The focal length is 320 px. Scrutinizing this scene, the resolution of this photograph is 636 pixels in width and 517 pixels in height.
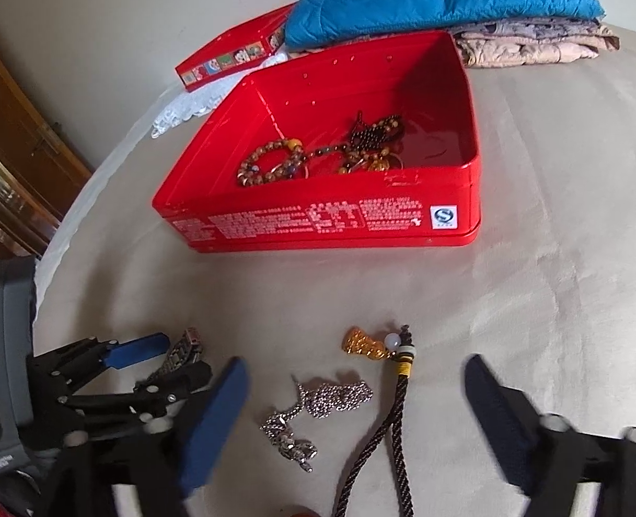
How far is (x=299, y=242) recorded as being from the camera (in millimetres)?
235

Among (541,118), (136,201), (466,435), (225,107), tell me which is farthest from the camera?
(136,201)

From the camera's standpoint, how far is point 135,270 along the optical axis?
12.76 inches

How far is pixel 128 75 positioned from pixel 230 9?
48.6cm

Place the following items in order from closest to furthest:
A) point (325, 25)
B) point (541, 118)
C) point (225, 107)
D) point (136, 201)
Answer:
point (541, 118), point (225, 107), point (325, 25), point (136, 201)

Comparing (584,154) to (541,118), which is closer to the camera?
(584,154)

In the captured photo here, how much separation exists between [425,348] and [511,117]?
234mm

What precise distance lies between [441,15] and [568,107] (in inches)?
8.04

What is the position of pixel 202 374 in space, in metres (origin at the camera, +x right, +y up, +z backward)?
(-0.078, -0.075, -0.194)

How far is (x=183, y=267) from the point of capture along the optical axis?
0.288 m

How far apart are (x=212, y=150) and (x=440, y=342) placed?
281 millimetres

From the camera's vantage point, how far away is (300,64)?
0.331 metres

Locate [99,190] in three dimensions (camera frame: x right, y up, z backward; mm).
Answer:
(-473, 148, -561)

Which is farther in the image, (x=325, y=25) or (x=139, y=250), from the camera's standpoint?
(x=325, y=25)

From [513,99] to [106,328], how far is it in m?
0.496

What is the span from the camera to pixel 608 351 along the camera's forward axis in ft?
0.392

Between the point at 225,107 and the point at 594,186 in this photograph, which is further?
the point at 225,107

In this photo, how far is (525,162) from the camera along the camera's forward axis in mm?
209

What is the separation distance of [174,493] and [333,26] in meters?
0.501

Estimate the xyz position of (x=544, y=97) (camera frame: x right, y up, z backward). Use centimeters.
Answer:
(23.1, 17.5, -24.3)

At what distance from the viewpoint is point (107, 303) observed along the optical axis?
31.7 cm

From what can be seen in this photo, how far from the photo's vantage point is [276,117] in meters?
0.387

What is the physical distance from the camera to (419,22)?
0.324 metres
